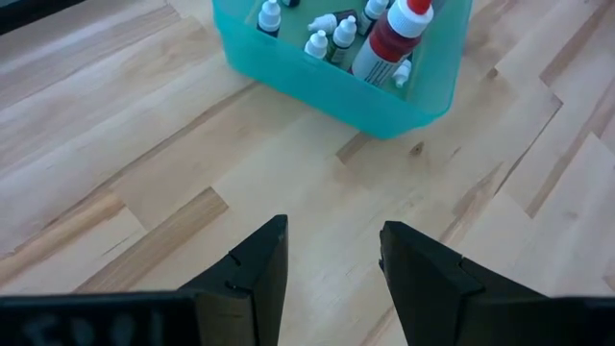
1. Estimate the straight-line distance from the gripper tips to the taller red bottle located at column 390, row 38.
about 16.5 centimeters
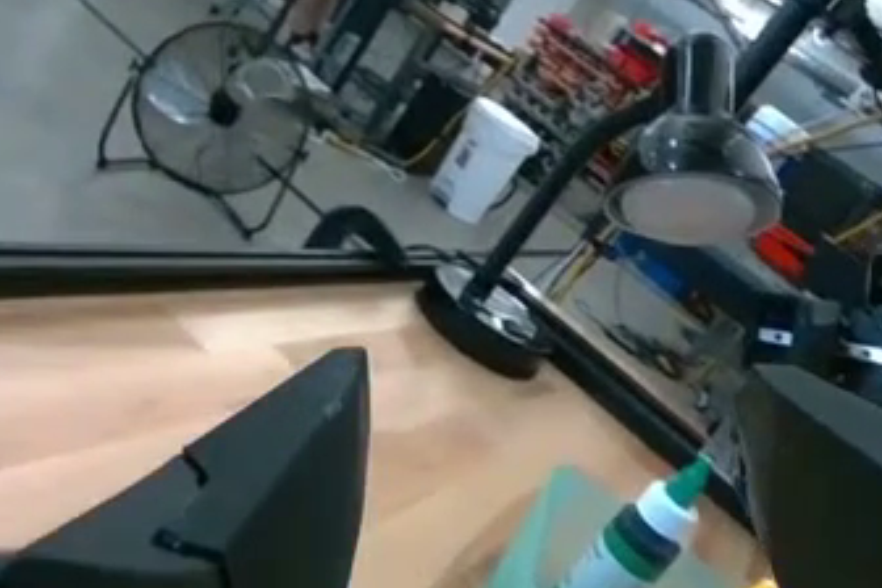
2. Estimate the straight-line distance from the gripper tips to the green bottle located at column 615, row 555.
about 30.4 centimeters
